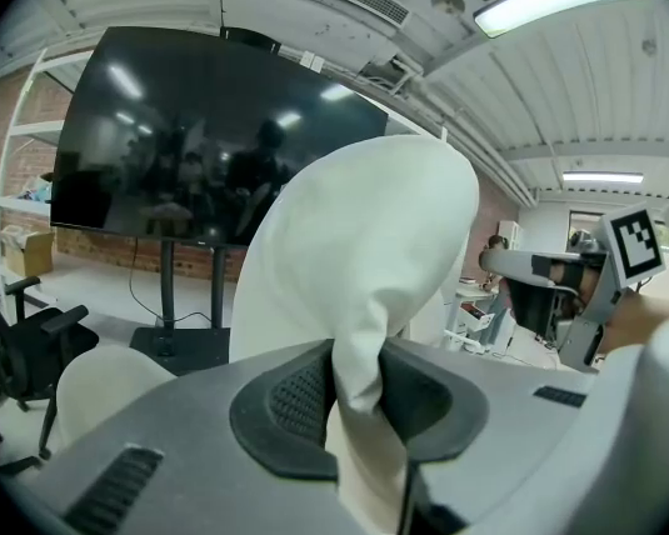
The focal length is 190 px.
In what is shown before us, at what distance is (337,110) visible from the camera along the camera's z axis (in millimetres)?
565

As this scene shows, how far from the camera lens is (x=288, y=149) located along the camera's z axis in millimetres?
551

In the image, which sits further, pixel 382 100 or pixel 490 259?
pixel 382 100

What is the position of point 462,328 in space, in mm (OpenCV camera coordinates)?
(1341, 676, 1713)

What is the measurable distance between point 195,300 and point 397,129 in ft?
5.160

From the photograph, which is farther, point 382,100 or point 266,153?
point 382,100

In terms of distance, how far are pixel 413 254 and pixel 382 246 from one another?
1.9cm

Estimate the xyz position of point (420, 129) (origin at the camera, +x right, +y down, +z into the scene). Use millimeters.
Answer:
(509, -836, 892)

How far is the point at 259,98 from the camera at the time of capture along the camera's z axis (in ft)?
1.468

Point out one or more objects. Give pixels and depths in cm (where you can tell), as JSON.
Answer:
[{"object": "dark screen", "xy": [194, 150], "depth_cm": 43.2}, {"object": "fabric", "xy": [357, 261]}]

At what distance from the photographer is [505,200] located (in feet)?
8.186

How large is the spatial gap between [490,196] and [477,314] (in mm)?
2090

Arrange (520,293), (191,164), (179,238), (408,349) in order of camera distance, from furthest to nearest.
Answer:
1. (179,238)
2. (191,164)
3. (520,293)
4. (408,349)

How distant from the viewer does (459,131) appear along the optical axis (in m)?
1.441

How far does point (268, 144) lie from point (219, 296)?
0.602 meters

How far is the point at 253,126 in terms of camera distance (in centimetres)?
47.8

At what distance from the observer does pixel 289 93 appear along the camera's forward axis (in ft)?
1.566

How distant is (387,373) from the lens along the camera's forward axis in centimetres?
9.2
